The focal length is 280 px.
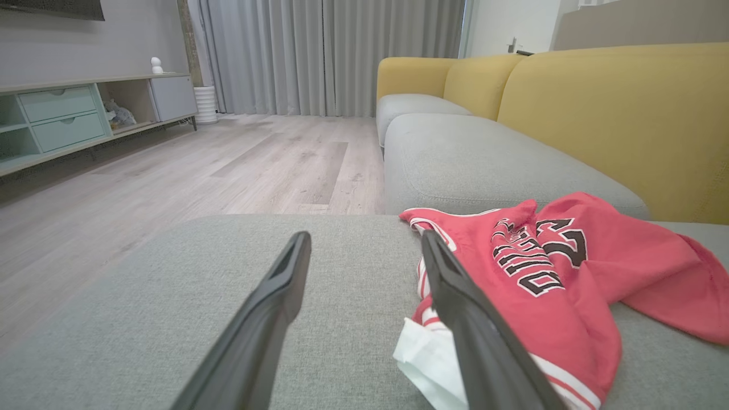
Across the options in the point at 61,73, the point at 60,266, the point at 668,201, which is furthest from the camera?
the point at 61,73

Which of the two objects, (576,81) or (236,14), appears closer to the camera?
(576,81)

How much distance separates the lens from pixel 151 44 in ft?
7.653

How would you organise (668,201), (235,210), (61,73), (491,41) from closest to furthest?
1. (668,201)
2. (235,210)
3. (61,73)
4. (491,41)

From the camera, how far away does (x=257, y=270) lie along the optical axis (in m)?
0.297

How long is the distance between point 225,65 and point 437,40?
2.490 metres

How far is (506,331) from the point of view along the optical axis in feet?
0.213

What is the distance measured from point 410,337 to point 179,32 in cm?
362.3

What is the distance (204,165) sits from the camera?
5.633 feet

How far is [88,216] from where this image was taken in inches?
44.66

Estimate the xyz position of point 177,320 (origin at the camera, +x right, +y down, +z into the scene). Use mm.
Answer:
(-164, 90, 238)

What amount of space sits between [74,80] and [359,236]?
80.25 inches

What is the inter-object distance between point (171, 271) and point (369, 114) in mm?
3482

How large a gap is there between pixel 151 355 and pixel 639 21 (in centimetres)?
170.1

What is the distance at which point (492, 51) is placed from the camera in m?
2.272

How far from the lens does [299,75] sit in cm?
328.7

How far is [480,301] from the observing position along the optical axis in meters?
0.072

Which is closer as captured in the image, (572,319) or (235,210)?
(572,319)

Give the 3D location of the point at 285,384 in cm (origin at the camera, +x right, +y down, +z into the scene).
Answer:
(-5.5, 11.4, 18.8)

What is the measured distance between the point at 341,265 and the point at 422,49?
3.559 m

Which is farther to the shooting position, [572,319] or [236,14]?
[236,14]

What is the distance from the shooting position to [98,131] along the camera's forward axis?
160.0 centimetres

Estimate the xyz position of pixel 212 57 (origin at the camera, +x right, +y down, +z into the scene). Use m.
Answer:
(-1.790, -1.884, 3.192)
